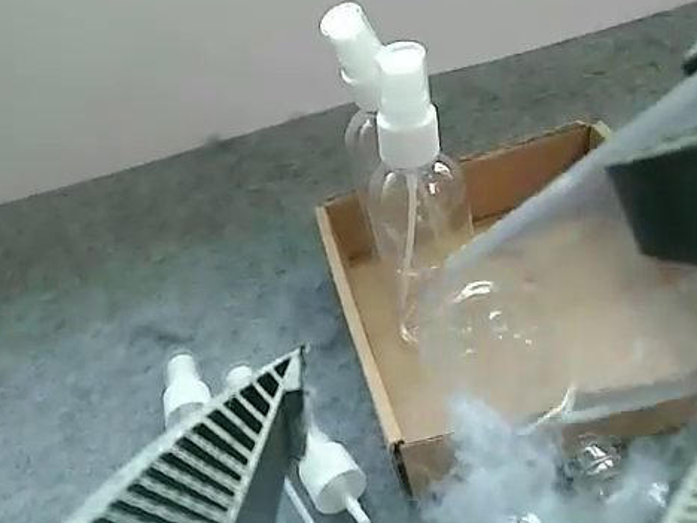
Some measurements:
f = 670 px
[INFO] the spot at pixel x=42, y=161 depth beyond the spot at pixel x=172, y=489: 38cm
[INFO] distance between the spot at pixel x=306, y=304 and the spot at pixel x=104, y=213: 18cm
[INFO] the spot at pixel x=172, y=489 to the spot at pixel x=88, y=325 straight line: 30cm
